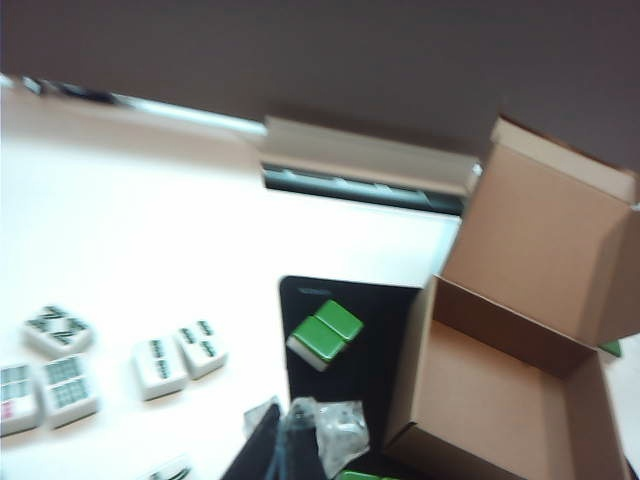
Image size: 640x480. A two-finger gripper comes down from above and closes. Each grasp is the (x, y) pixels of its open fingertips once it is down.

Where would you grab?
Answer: [[159, 332], [198, 393]]

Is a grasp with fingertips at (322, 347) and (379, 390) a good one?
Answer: No

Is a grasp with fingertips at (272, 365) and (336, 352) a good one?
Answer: No

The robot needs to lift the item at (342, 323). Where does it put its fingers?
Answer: [[297, 319], [351, 360]]

